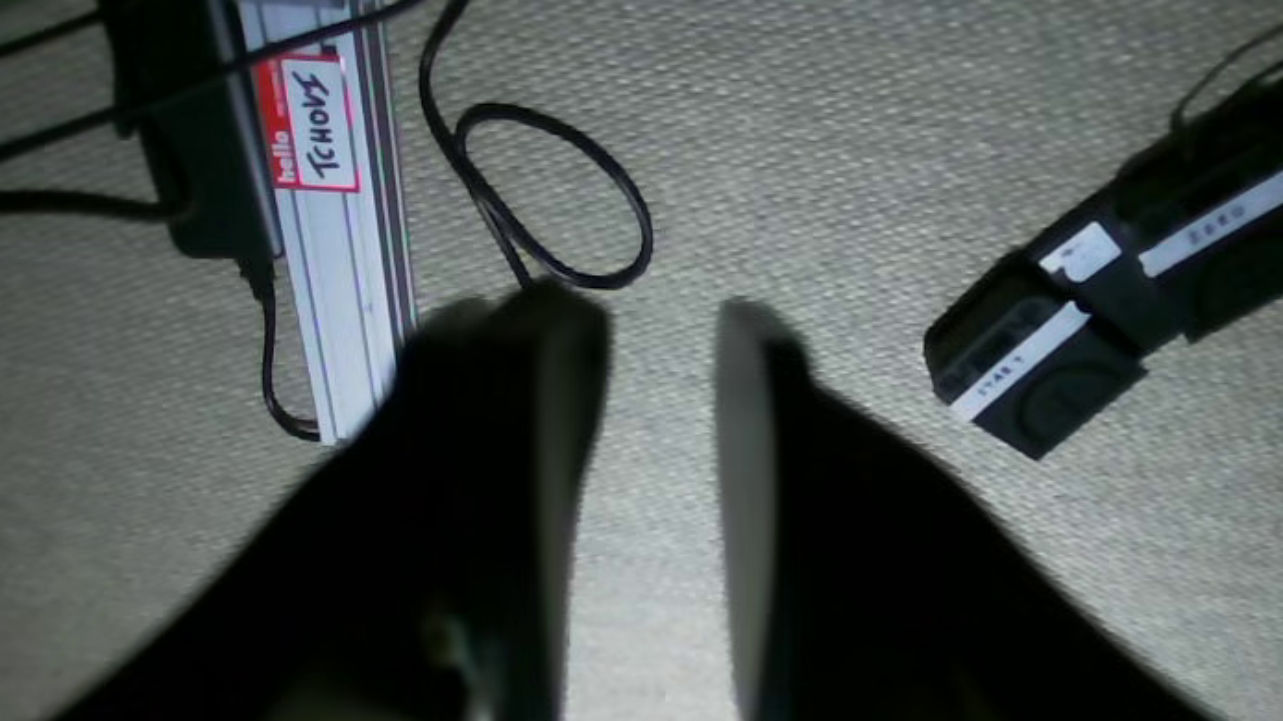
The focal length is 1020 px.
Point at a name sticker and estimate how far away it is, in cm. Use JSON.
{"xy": [318, 158], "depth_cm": 54.4}
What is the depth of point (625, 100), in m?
0.61
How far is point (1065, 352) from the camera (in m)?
0.61
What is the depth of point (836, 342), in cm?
70.6
